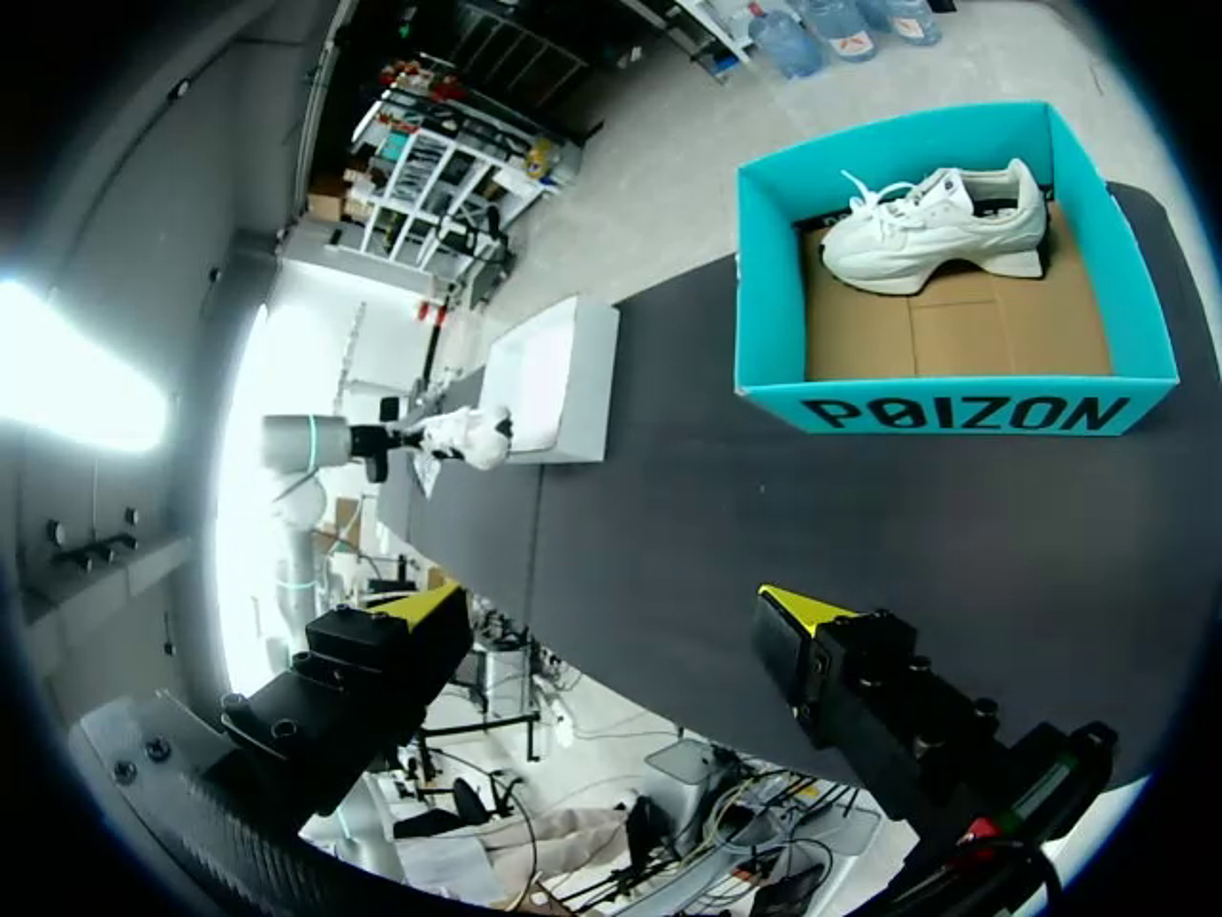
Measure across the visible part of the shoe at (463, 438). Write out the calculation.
Real span ~ 8.5 cm
Edges: (463, 407), (463, 459)
Apparent span = 459 - 407 = 52 px
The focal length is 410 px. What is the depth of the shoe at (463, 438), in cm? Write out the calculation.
Distance from the camera = focal length * real span / apparent span = 410 * 8.5 / 52 = 67.0 cm
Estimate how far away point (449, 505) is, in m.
1.295
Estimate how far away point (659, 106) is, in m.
2.134
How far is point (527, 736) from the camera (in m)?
1.897
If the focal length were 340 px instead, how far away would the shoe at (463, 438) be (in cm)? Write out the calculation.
Distance from the camera = focal length * real span / apparent span = 340 * 8.5 / 52 = 55.6 cm
